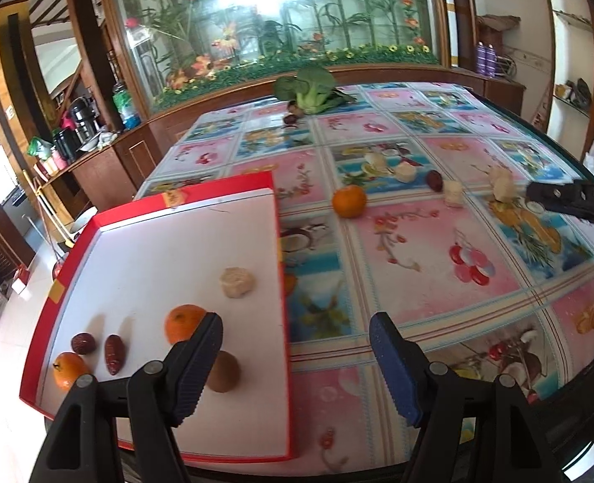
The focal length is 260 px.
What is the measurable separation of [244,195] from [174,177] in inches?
6.59

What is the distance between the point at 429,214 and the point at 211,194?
0.225 metres

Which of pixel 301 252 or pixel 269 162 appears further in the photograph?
pixel 269 162

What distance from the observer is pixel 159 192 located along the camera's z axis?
33.2 centimetres

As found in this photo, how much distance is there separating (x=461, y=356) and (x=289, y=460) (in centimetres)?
11.6

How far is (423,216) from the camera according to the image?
0.215 metres

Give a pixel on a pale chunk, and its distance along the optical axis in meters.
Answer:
[235, 282], 0.175 meters

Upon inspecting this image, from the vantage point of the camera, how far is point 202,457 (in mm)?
84

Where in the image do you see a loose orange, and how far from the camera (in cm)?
[349,201], 21.3 cm

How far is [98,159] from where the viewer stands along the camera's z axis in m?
1.066

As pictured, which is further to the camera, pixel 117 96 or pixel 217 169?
pixel 117 96

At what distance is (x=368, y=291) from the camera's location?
0.172 m

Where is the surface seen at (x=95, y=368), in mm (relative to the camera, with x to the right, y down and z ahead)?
(-161, 99, 138)

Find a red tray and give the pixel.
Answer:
(280, 244)

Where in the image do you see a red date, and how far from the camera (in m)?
(112, 353), 0.138 m

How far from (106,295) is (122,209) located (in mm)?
121

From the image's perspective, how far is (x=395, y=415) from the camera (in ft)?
0.352

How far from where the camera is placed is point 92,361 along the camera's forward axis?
14.3 centimetres

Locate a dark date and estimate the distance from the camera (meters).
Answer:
(435, 180), 0.235 meters

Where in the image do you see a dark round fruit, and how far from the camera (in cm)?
(83, 343), 14.3 cm

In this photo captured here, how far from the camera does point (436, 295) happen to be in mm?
157

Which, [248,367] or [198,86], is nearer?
[248,367]

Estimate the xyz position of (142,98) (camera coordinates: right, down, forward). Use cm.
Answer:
(-84.1, -79.9, 106.5)
